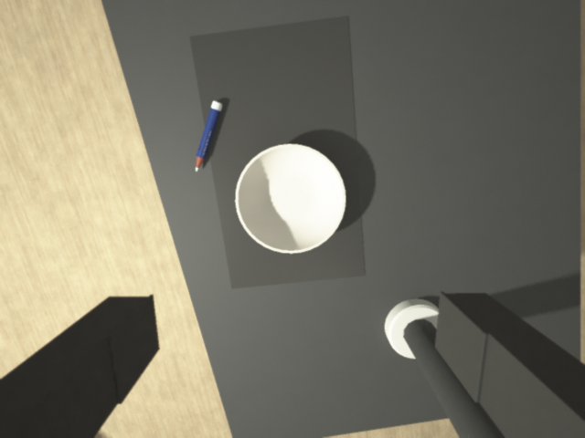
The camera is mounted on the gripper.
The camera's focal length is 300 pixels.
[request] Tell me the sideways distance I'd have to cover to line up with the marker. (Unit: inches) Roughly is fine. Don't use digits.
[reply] Left five inches.
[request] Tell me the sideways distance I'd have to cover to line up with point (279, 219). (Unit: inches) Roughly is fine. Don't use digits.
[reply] Left one inch.
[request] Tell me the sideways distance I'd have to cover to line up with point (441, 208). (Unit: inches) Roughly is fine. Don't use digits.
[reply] Right eight inches.
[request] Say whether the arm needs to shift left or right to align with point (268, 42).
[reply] Left.
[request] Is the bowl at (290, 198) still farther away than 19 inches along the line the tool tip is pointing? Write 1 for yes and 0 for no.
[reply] 0
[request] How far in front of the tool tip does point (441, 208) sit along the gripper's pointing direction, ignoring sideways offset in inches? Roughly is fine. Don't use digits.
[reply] Thirteen inches.
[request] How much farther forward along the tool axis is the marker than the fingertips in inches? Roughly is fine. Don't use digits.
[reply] Thirteen inches.
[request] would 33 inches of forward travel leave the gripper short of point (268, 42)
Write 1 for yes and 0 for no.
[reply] 0
